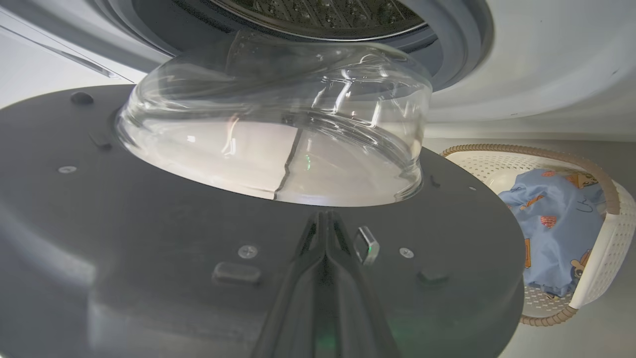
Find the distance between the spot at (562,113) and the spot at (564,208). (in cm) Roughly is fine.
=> 16 centimeters.
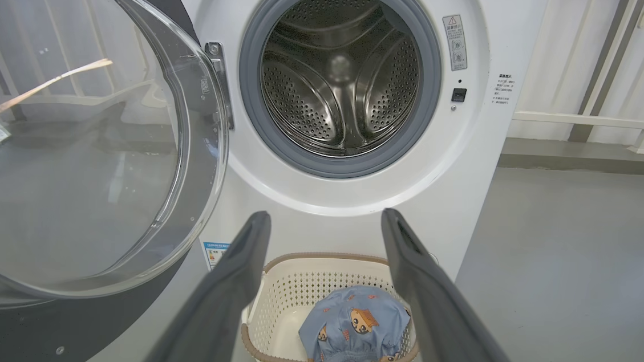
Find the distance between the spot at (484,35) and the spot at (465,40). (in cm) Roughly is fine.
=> 3 centimeters.
